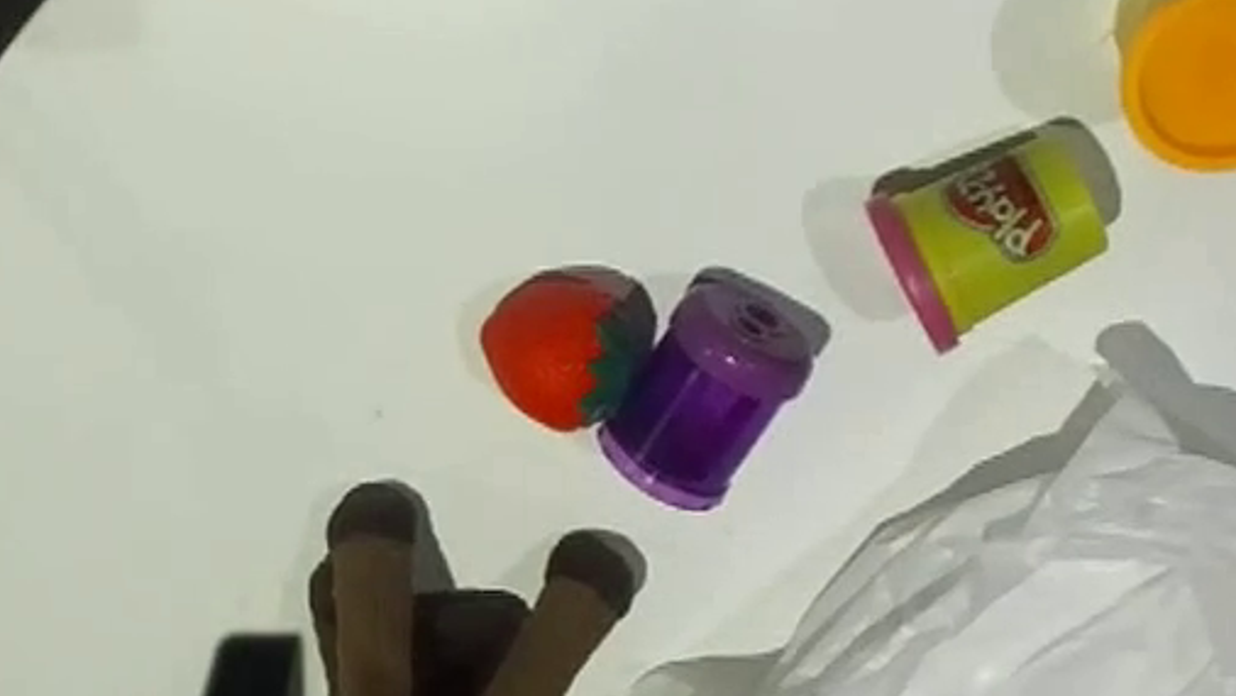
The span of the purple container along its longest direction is 3 inches.
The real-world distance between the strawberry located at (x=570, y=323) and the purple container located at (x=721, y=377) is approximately 2 inches.
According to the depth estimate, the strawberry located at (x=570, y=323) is 22 inches from the camera.
